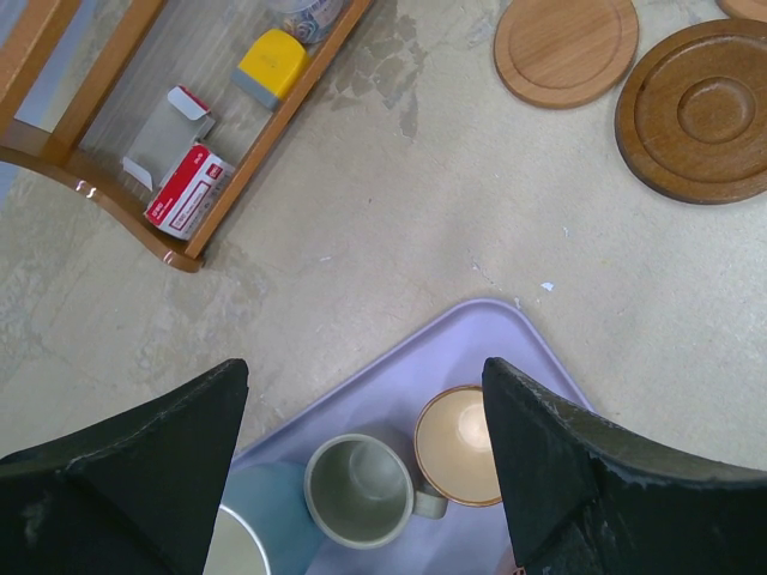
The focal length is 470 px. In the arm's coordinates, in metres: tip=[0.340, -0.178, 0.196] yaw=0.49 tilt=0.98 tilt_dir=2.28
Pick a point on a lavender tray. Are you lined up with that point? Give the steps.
Lavender tray: pixel (440, 358)
Where the gripper would land, going straight down: (453, 356)
Offset right in the picture ≈ -0.009 m
Offset up in the picture ≈ -0.002 m
Picture right, in the arm's axes = (cos(yaw), sin(yaw)) = (cos(0.49), sin(0.49)) = (0.882, 0.471)
Picture up, in the arm's axes = (-sin(yaw), cos(yaw)) = (-0.471, 0.882)
Move = offset right × picture right + offset up × picture up = -0.009 × (0.882, 0.471) + (-0.002) × (-0.471, 0.882) = (-0.007, -0.006) m
New position = tip + move = (0.340, -0.178) + (-0.007, -0.006) = (0.333, -0.184) m
Distance to move = √((-0.007)² + (-0.006)²) = 0.009 m
Lined up (within 0.02 m)? 0.009 < 0.02, so yes
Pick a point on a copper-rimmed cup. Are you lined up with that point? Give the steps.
Copper-rimmed cup: pixel (453, 452)
Where the gripper would land, going straight down: (453, 356)
Offset right in the picture ≈ 0.006 m
Offset up in the picture ≈ -0.054 m
Picture right, in the arm's axes = (cos(yaw), sin(yaw)) = (cos(0.49), sin(0.49)) = (0.882, 0.471)
Picture up, in the arm's axes = (-sin(yaw), cos(yaw)) = (-0.471, 0.882)
Move = offset right × picture right + offset up × picture up = 0.006 × (0.882, 0.471) + (-0.054) × (-0.471, 0.882) = (0.031, -0.045) m
New position = tip + move = (0.340, -0.178) + (0.031, -0.045) = (0.371, -0.223) m
Distance to move = √(0.031² + (-0.045)²) = 0.055 m
Lined up (within 0.02 m)? 0.055 ≥ 0.02, so no
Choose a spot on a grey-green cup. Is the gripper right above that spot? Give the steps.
Grey-green cup: pixel (366, 485)
Where the gripper would land, going straight down: (453, 356)
Offset right in the picture ≈ -0.060 m
Offset up in the picture ≈ -0.088 m
Picture right, in the arm's axes = (cos(yaw), sin(yaw)) = (cos(0.49), sin(0.49)) = (0.882, 0.471)
Picture up, in the arm's axes = (-sin(yaw), cos(yaw)) = (-0.471, 0.882)
Move = offset right × picture right + offset up × picture up = -0.060 × (0.882, 0.471) + (-0.088) × (-0.471, 0.882) = (-0.011, -0.106) m
New position = tip + move = (0.340, -0.178) + (-0.011, -0.106) = (0.329, -0.284) m
Distance to move = √((-0.011)² + (-0.106)²) = 0.107 m
Lined up (within 0.02 m)? 0.107 ≥ 0.02, so no
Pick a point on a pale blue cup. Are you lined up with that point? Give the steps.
Pale blue cup: pixel (267, 533)
Where the gripper would land, going straight down: (453, 356)
Offset right in the picture ≈ -0.082 m
Offset up in the picture ≈ -0.089 m
Picture right, in the arm's axes = (cos(yaw), sin(yaw)) = (cos(0.49), sin(0.49)) = (0.882, 0.471)
Picture up, in the arm's axes = (-sin(yaw), cos(yaw)) = (-0.471, 0.882)
Move = offset right × picture right + offset up × picture up = -0.082 × (0.882, 0.471) + (-0.089) × (-0.471, 0.882) = (-0.030, -0.117) m
New position = tip + move = (0.340, -0.178) + (-0.030, -0.117) = (0.310, -0.295) m
Distance to move = √((-0.030)² + (-0.117)²) = 0.121 m
Lined up (within 0.02 m)? 0.121 ≥ 0.02, so no
